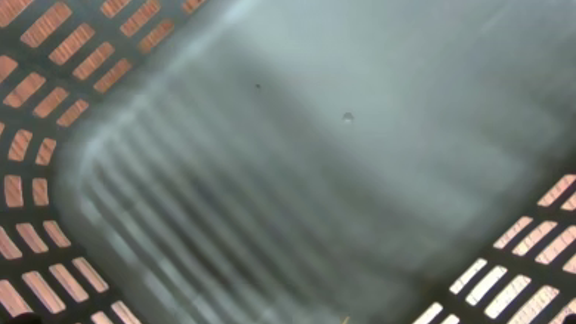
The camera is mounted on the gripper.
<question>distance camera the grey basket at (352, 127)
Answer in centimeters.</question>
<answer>approximately 30 cm</answer>
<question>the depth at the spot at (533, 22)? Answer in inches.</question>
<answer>approximately 12 in</answer>
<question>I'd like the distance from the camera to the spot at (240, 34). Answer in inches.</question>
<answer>approximately 12 in</answer>
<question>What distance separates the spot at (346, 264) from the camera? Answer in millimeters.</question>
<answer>approximately 294 mm</answer>
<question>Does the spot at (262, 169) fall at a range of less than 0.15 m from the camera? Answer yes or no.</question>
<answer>no</answer>
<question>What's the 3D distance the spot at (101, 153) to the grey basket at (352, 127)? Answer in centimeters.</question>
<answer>approximately 16 cm</answer>
